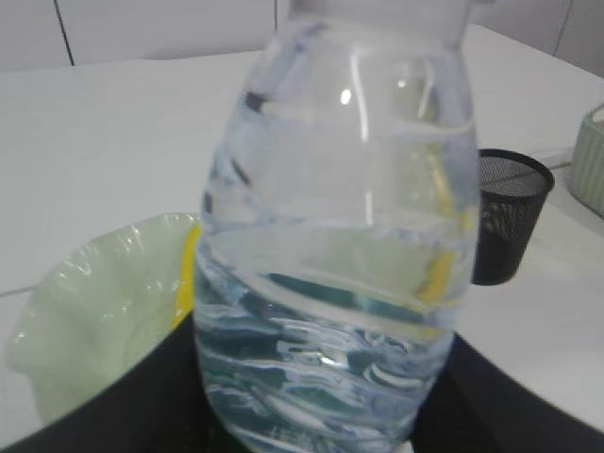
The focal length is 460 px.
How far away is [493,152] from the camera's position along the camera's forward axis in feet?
1.459

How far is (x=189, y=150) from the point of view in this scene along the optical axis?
2.081ft

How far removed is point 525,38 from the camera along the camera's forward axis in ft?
3.937

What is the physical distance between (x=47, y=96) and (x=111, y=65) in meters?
0.154

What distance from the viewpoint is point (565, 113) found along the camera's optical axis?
0.732 m

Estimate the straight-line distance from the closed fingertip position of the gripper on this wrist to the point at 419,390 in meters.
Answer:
0.030

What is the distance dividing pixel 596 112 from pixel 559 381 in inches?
13.30

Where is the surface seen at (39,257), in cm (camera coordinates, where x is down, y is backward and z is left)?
(4.5, -46.2, 26.0)

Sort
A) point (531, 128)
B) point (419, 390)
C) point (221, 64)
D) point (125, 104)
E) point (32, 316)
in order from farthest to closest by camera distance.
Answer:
point (221, 64), point (125, 104), point (531, 128), point (32, 316), point (419, 390)

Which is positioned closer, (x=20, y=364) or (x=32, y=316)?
(x=20, y=364)

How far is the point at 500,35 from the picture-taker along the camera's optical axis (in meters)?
1.057

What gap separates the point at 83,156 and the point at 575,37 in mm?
1280

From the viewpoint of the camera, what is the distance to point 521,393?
77mm

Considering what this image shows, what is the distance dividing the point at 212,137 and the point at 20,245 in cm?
28.4

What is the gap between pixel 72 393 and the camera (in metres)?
0.316

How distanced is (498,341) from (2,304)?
0.428 meters

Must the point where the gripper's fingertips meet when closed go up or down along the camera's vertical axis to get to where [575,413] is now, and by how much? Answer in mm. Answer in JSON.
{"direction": "down", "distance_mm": 110}

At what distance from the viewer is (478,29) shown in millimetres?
1089

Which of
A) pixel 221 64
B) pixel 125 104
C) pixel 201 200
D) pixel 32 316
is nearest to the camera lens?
pixel 32 316

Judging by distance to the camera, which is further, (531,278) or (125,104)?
(125,104)

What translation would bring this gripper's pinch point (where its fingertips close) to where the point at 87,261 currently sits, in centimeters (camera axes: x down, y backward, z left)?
(0.6, -26.6, 18.0)

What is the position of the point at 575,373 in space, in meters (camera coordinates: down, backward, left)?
(0.125, -0.362, -0.211)

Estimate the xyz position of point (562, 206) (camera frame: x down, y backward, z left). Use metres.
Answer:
(-0.006, -0.541, -0.300)

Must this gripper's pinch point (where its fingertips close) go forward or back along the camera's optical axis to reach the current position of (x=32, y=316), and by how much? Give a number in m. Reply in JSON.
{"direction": "forward", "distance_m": 0.219}

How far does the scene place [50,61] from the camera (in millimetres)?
853

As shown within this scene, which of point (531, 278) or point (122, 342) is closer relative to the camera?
point (122, 342)

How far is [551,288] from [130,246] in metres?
0.386
